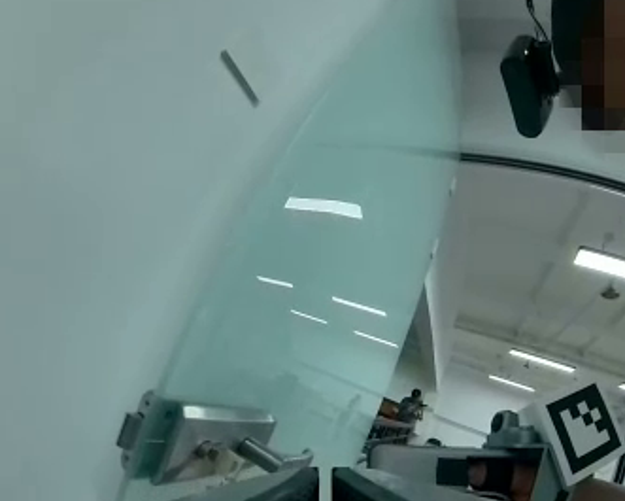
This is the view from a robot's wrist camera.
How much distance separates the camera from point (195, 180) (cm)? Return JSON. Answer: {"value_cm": 32.0}
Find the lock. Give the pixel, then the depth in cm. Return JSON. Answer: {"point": [191, 437], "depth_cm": 20.7}
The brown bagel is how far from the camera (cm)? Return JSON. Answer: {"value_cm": null}
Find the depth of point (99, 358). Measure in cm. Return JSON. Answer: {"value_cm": 23.1}
